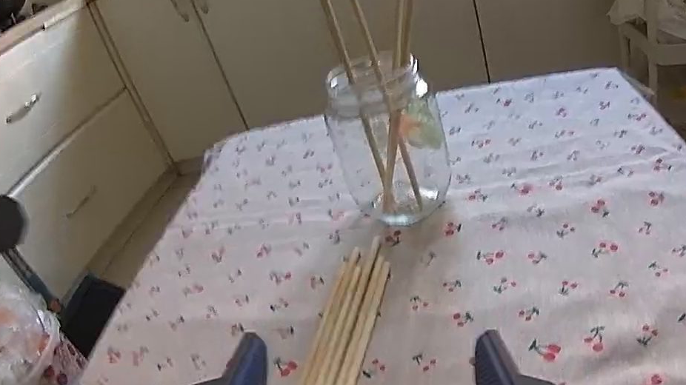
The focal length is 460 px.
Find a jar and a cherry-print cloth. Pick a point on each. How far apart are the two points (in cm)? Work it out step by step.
Jar: at (361, 107), depth ≈ 30.2 cm
Cherry-print cloth: at (580, 234), depth ≈ 29.7 cm
Offset across the image ≈ 17.5 cm
Depth offset = 30.2 - 29.7 = 0.5 cm
Straight-line distance = sqrt(offset across the image^2 + depth offset^2) = sqrt(17.5^2 + 0.5^2) = 17.5 cm
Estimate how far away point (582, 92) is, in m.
0.437
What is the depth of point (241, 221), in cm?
42.6
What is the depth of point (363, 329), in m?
0.288
